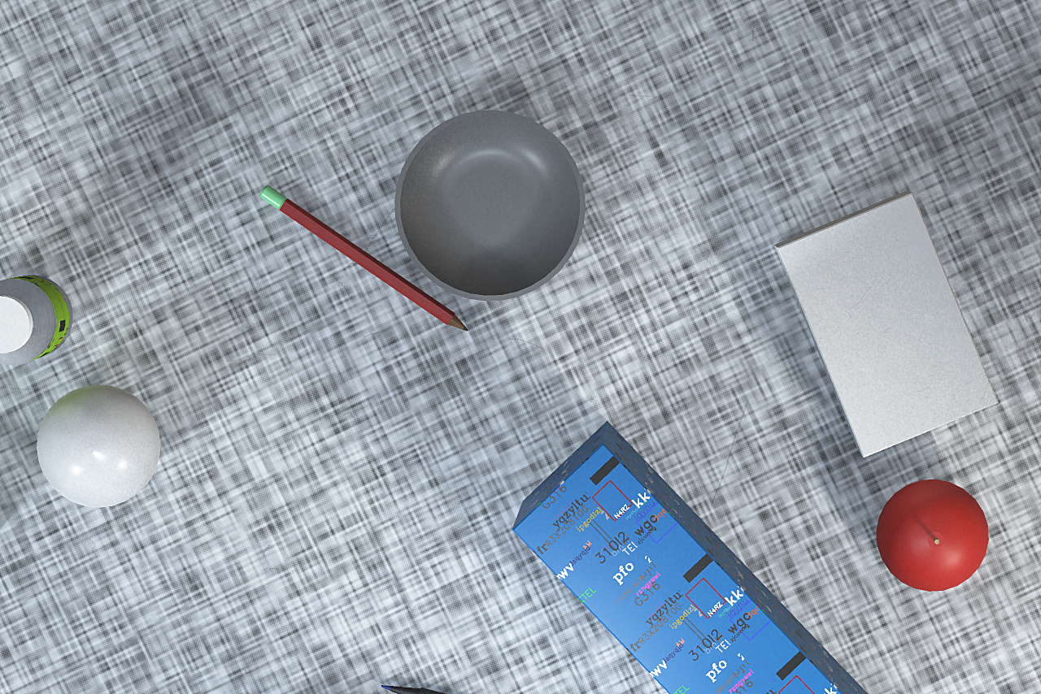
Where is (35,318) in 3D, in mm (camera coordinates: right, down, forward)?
(-256, -15, 2261)

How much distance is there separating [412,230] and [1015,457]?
352 mm

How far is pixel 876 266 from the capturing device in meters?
2.275

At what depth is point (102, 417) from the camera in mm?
2294

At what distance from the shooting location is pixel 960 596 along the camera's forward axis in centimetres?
234.5

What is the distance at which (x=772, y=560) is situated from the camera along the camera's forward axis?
2.348m

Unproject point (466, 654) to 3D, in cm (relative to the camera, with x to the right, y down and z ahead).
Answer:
(-3.0, 16.9, 235.5)

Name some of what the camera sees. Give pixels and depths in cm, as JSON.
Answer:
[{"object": "ball", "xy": [98, 445], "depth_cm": 229.0}, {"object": "pencil", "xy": [361, 257], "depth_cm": 233.9}]

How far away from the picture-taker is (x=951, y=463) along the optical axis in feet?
7.683

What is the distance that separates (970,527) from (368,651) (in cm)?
33.9

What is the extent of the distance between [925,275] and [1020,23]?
0.159 m

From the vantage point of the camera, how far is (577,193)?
7.615ft

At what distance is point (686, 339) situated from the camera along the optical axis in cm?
234.3

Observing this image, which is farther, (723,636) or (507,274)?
(507,274)

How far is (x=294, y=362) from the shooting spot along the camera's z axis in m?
2.351

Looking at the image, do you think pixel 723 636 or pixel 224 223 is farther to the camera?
pixel 224 223

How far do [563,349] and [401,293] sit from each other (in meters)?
0.094
